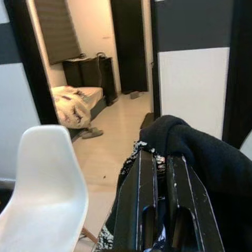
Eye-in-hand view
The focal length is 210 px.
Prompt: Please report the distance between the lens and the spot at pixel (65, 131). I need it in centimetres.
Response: 100 centimetres, roughly.

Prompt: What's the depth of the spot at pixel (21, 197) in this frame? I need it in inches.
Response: The spot at pixel (21, 197) sits about 41 inches away.

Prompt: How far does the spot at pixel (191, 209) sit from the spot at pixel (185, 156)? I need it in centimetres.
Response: Straight line: 3 centimetres.

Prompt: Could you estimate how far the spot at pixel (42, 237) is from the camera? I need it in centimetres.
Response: 90 centimetres or so.

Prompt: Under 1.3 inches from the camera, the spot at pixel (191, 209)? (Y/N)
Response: N

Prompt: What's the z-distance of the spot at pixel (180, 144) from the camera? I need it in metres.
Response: 0.10 metres or so.

